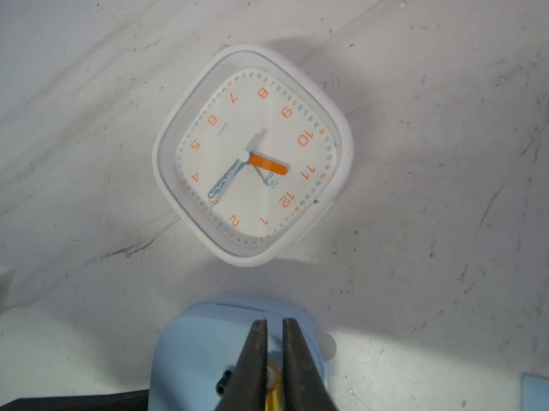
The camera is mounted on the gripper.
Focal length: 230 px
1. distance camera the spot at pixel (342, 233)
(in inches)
5.4 in
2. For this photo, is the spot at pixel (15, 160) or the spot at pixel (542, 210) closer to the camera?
The spot at pixel (542, 210)
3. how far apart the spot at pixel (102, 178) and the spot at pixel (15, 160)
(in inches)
5.4 in
